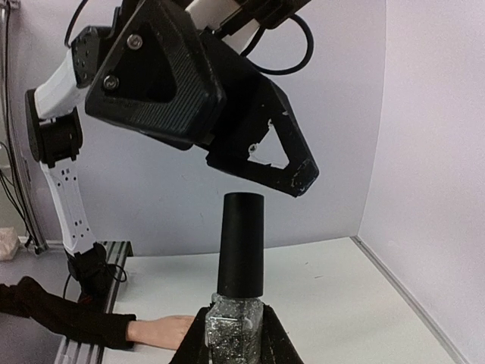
Measure the width of the tall black cap @ (241, 258) from the image.
Answer: approx. 1.4cm
Please identify which of the tall black cap @ (241, 258) and the metal strip @ (411, 302) is nearest the camera.
Answer: the tall black cap
How long is the tall black cap @ (241, 258) in reality?
Answer: approx. 3.5cm
The small bottle @ (235, 318) is how far from the camera?
Answer: approx. 7.4cm
